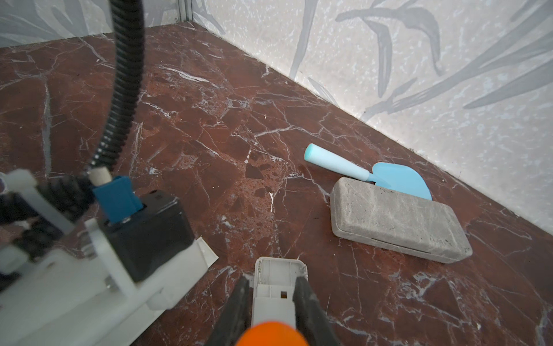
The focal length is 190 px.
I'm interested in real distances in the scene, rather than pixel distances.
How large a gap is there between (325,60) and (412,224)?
363 millimetres

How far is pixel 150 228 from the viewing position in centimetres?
8.6

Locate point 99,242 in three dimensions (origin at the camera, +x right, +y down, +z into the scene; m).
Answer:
(-0.066, 0.025, 0.076)

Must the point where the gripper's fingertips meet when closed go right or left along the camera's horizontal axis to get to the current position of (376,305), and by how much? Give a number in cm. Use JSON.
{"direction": "right", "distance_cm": 11.4}

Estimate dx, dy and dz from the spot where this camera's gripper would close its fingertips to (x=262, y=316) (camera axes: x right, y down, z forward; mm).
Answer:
(-4, 63, 71)

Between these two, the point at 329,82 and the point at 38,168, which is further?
the point at 329,82

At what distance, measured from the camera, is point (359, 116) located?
1.481 ft

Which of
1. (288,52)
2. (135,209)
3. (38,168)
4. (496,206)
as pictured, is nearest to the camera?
(135,209)

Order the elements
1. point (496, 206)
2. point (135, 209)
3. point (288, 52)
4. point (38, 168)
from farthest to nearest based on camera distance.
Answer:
point (288, 52) > point (496, 206) > point (38, 168) > point (135, 209)

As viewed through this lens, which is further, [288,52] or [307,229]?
[288,52]

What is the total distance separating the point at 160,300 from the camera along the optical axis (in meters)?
0.092

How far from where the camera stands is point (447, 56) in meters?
0.324

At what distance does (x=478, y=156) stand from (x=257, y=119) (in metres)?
0.417

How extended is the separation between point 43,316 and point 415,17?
0.509 m

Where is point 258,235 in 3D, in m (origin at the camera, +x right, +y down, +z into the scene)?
(-0.012, 0.065, 0.224)

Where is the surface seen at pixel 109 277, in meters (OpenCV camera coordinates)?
(-0.069, 0.042, 0.085)

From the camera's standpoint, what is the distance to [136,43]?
75mm

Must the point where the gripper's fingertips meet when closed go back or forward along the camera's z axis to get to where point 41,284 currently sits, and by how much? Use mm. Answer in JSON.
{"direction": "back", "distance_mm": 21}

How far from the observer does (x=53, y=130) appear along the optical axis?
253 mm

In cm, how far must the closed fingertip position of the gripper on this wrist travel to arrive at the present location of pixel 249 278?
11.4

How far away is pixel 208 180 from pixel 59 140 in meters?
0.193

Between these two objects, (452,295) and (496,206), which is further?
(496,206)

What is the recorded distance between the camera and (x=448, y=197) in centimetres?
32.6

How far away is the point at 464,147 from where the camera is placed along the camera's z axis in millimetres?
367

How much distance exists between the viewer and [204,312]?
173mm

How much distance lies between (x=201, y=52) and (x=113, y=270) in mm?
495

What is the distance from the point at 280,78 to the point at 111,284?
45.9 cm
